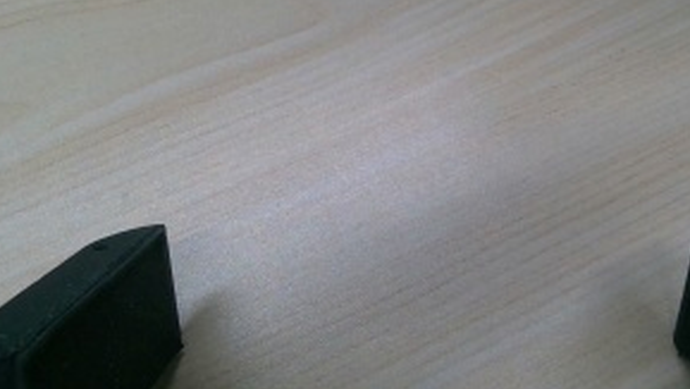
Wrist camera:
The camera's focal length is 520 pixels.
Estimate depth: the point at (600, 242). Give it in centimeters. Around 11.7 cm.
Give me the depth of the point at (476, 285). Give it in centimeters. Around 11.4 cm.
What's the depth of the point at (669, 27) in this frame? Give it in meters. Around 0.148 m.
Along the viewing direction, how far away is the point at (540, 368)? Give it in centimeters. Around 10.4 cm.
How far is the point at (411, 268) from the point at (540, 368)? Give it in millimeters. Around 35 mm.
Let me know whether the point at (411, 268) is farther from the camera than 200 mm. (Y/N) N.
